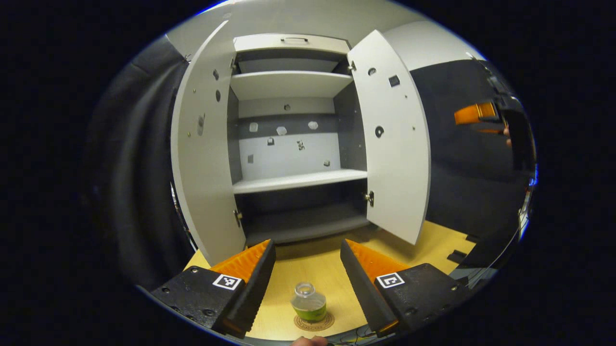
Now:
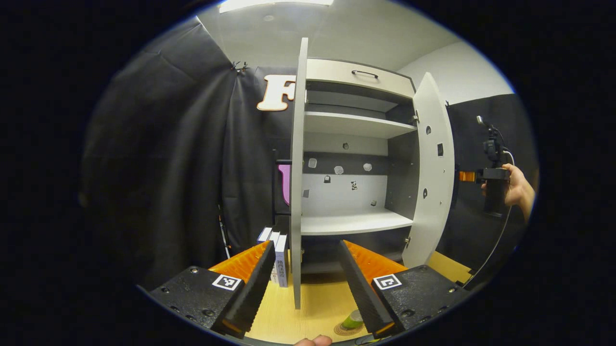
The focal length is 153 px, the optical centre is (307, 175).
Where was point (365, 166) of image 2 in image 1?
[310, 124]
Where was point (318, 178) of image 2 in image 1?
[261, 141]
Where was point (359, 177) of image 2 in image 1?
[305, 136]
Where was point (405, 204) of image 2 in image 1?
[357, 156]
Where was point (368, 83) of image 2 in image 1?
[298, 45]
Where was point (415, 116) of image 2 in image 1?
[350, 66]
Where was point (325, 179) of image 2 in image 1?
[268, 141]
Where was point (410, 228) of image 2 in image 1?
[366, 180]
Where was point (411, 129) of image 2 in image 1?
[350, 79]
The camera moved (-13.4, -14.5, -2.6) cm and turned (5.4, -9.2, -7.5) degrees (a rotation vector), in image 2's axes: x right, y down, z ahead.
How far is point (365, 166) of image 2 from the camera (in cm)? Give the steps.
Match in image 1: (310, 124)
Lens distortion: too large to triangulate
Estimated depth ≈ 74.0 cm
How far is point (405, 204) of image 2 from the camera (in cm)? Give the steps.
Match in image 1: (357, 156)
Lens distortion: too large to triangulate
Estimated depth ≈ 57.0 cm
